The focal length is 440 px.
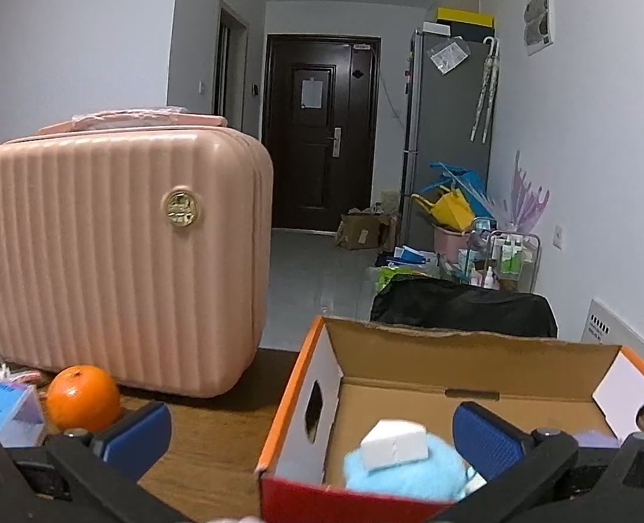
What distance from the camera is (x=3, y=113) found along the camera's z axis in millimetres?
2459

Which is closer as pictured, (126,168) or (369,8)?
(126,168)

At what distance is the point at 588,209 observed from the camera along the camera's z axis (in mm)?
1391

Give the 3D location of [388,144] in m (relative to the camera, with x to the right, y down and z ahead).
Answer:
(0.697, -1.240, 4.521)

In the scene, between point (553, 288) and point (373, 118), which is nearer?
point (553, 288)

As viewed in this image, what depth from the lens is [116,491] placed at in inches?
2.60

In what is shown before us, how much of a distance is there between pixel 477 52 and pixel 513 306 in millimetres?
2192

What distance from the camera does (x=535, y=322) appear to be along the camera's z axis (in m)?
1.047

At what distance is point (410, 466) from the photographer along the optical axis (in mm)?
258

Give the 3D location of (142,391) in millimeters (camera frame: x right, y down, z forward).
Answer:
(-172, 123, 386)

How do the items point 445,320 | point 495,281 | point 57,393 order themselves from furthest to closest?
point 495,281 → point 445,320 → point 57,393

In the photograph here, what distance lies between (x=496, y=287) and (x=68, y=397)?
1901 millimetres

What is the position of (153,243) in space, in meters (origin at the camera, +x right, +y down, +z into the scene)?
(-0.131, -0.016, 0.330)

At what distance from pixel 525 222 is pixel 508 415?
187.4 cm

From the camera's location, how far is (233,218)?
0.331m

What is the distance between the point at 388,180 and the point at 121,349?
14.626 feet

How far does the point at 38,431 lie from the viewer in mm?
283

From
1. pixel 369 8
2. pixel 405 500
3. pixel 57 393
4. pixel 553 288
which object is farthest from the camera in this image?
pixel 369 8

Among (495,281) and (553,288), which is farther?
(495,281)

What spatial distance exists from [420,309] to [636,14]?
118.2 centimetres

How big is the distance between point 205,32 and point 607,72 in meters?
2.608

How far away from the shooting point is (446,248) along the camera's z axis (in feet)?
8.431

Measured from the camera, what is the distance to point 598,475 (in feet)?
0.256
